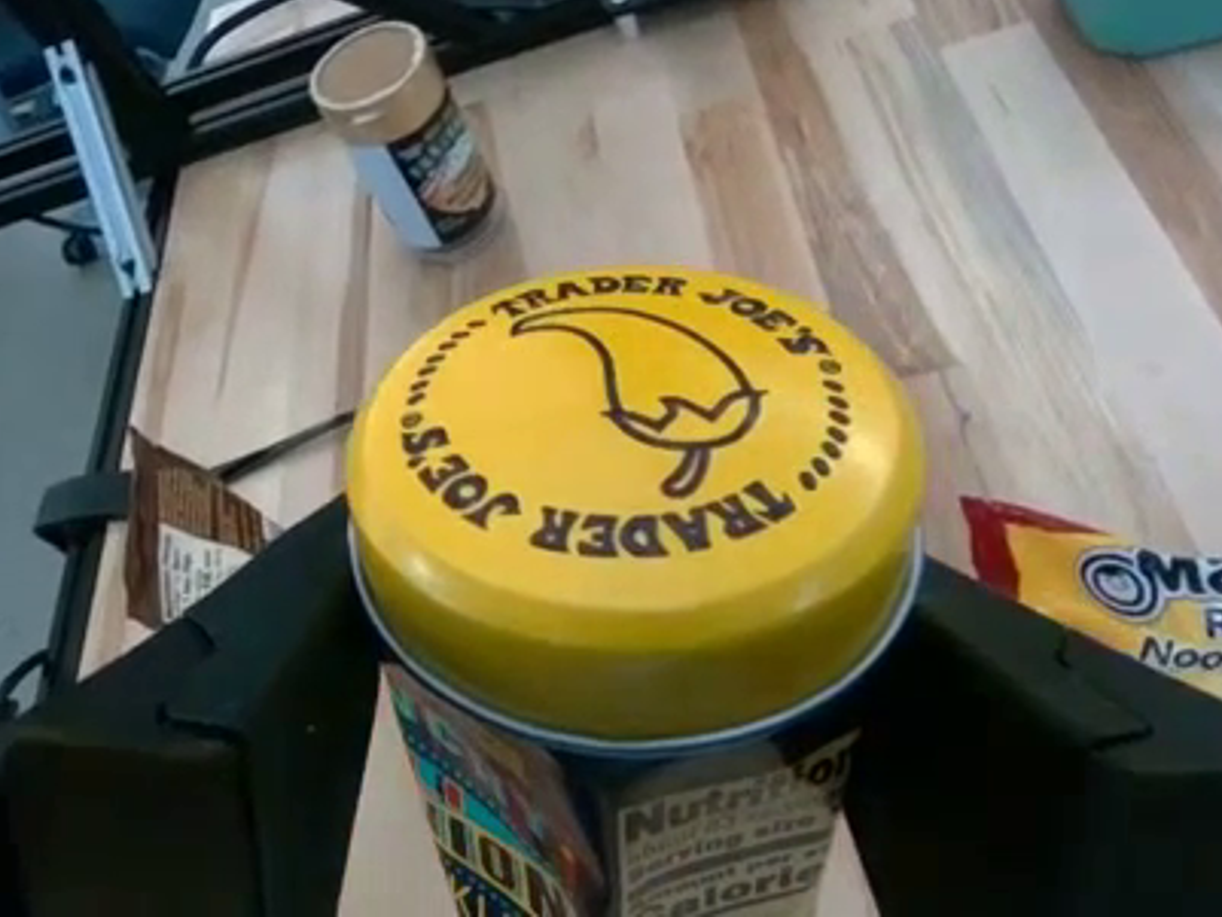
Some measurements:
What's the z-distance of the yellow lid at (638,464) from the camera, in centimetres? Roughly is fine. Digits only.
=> 7
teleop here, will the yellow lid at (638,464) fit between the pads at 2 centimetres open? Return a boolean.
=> False
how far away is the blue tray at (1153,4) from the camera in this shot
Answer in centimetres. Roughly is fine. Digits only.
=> 42
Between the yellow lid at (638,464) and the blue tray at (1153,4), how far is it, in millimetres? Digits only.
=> 464
